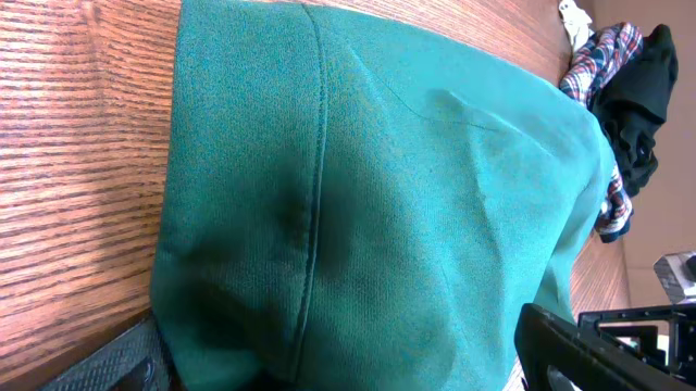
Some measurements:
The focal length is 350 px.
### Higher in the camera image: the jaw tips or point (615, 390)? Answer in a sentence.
The jaw tips are higher in the camera image.

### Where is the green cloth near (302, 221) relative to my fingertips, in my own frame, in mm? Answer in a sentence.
Expressed in the hand's own frame, the displacement to the green cloth near (302, 221) is 12mm to the left, 21mm up and 17mm forward.

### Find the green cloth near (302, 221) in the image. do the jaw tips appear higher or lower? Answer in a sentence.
In the image, the jaw tips appear lower than the green cloth near (302, 221).

